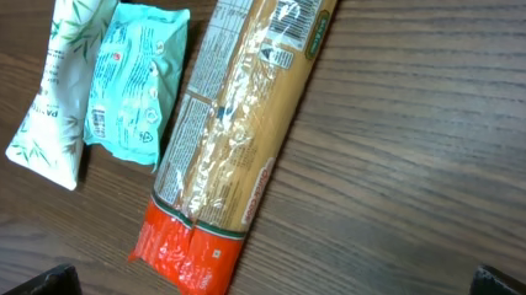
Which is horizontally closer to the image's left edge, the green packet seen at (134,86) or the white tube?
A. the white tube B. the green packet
A

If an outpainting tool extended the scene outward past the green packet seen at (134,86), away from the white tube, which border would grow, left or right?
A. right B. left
A

